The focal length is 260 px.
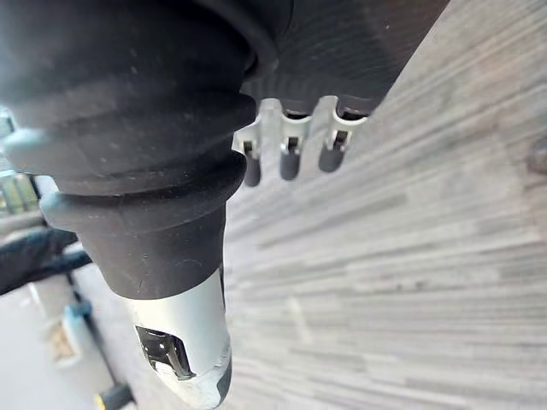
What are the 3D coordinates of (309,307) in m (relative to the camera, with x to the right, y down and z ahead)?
(0.138, 0.286, 0.836)

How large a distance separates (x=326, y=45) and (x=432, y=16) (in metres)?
0.037

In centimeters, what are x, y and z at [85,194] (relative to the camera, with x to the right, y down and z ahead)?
(-3.6, -0.5, 5.2)

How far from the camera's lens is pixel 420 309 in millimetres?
601

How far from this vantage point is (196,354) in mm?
74

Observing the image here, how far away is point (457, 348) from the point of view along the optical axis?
0.569 m

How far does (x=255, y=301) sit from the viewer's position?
102.4 centimetres

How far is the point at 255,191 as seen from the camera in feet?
2.784

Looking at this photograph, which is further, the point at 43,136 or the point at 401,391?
the point at 401,391

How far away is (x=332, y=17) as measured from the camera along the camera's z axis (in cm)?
7.1

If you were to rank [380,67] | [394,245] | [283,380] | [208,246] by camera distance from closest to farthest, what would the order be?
1. [208,246]
2. [380,67]
3. [394,245]
4. [283,380]

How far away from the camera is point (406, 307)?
0.621m

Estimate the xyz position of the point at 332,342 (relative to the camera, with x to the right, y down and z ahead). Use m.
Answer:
(0.204, 0.387, 0.815)

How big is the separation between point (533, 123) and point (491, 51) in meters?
0.129

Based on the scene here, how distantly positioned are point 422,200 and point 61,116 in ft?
1.970

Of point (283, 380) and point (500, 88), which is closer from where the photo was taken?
point (500, 88)

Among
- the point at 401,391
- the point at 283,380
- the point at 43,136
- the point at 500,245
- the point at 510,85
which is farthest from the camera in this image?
the point at 283,380

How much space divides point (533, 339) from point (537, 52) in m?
0.488

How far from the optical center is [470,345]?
21.60 inches

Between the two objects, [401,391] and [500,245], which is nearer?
[500,245]

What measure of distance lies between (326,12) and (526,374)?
29.04 inches

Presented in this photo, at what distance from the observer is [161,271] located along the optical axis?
0.063 m

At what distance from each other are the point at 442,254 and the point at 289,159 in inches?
20.25
